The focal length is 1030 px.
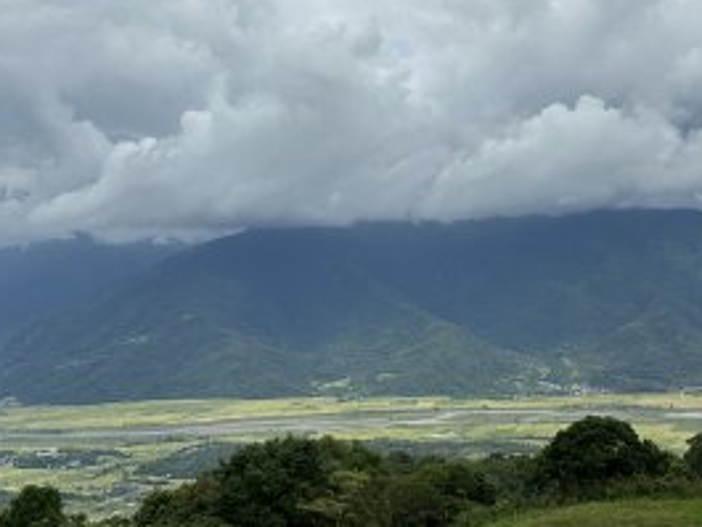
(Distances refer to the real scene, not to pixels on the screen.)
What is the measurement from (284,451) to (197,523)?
727cm

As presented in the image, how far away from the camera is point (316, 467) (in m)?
65.8

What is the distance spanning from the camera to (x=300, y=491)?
208 ft

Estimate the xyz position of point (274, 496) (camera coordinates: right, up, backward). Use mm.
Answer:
(-4463, -13698, -63529)

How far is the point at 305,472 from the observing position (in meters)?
65.2

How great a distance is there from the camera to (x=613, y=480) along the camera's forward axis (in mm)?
80086

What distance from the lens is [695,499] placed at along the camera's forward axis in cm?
7258

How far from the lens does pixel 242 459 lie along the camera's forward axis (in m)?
66.8

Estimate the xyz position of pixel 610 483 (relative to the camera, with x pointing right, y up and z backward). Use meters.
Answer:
(19.78, -16.54, -79.74)

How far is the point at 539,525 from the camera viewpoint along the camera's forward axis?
66.8 m

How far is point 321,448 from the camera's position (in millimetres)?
72304

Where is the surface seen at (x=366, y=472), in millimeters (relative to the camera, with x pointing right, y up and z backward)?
(1100, -13060, -66999)

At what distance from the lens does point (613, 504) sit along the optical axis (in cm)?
7251

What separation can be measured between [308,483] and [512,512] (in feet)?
69.4
